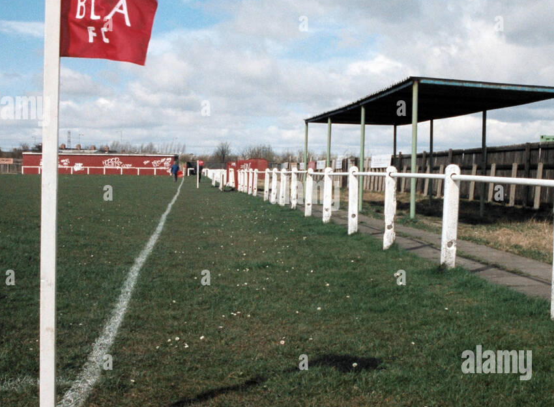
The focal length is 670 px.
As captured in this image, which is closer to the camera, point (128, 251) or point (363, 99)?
point (128, 251)

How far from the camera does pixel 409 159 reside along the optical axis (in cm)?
3474

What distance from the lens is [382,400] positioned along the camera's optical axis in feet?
12.3

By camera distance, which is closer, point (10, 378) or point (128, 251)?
point (10, 378)

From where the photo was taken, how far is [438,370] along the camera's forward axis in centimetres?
425

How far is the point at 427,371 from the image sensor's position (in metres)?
4.22

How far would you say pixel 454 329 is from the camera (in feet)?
17.2

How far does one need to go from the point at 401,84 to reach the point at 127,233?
7.05 metres

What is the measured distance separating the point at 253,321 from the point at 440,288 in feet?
7.68

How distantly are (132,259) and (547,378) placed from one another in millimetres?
6391

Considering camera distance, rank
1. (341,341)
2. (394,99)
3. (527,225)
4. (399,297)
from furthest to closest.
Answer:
(394,99)
(527,225)
(399,297)
(341,341)

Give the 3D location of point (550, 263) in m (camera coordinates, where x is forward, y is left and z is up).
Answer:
(8.89, -3.71, -0.81)

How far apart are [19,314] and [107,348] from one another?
1.42m

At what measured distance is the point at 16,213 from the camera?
16.5m

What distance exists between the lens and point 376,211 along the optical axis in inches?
772

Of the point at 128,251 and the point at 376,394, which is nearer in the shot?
the point at 376,394

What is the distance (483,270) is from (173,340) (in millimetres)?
4633

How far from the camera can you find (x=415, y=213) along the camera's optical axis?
18311mm

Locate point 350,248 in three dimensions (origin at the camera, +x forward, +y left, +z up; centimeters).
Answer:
(1042, -115, -71)

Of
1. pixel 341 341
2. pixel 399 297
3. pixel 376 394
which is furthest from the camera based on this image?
pixel 399 297

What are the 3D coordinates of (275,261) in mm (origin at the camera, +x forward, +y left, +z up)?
(9090, 20, -792)

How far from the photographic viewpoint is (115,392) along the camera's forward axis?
3.95 meters

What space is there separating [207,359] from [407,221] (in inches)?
448
